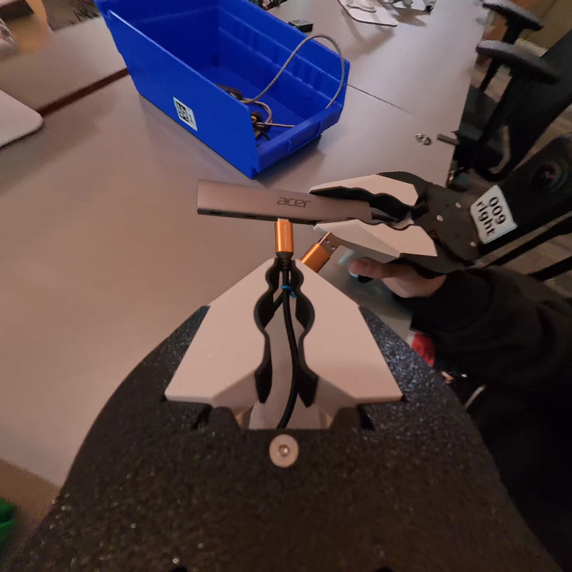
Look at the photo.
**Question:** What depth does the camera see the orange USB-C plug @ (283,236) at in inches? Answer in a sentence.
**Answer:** I'd estimate 5.9 inches.

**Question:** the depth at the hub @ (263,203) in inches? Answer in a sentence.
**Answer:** I'd say 6.0 inches.

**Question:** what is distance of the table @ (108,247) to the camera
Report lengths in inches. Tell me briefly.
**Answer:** 10.8 inches.

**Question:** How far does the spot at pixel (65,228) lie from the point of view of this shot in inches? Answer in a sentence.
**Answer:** The depth is 10.9 inches.

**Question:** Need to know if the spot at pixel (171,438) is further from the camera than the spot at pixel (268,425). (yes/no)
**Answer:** No.

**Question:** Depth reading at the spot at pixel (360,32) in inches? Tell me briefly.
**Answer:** Somewhere near 27.2 inches.

